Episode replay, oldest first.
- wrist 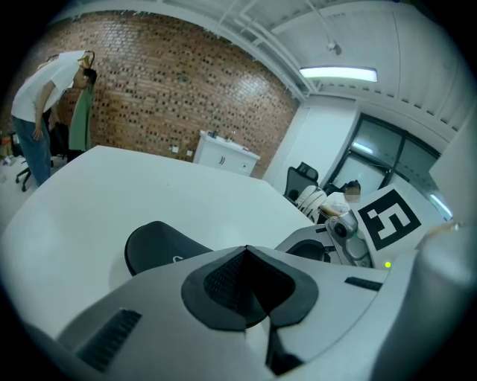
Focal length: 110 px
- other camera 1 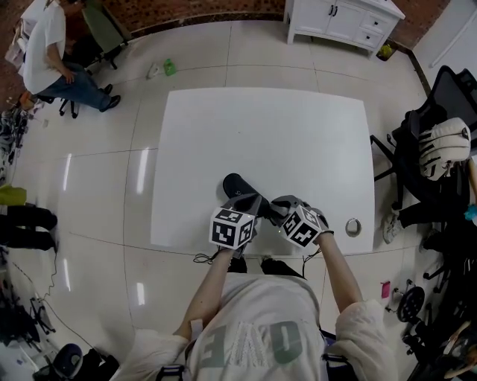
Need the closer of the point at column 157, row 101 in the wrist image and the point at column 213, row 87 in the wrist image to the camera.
The point at column 157, row 101 in the wrist image.
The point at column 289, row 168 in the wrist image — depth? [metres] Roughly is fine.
1.4 meters.
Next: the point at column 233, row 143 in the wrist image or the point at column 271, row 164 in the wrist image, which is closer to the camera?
The point at column 233, row 143 in the wrist image.
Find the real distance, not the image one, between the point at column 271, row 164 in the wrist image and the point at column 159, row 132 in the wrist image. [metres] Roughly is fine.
2.4 meters.
